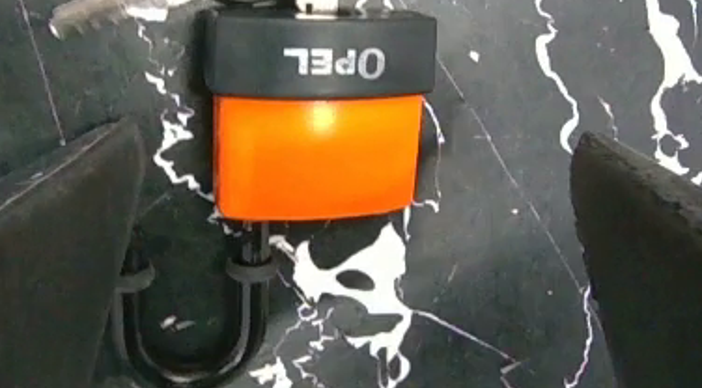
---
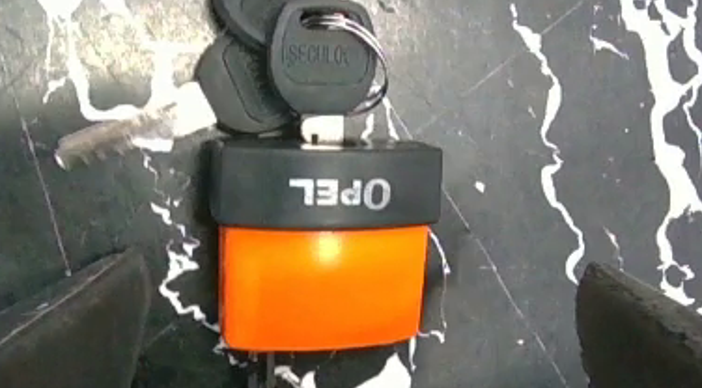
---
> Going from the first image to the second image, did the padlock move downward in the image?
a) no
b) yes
b
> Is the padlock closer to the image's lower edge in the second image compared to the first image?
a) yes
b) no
a
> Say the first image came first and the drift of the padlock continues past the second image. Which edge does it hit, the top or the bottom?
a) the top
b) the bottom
b
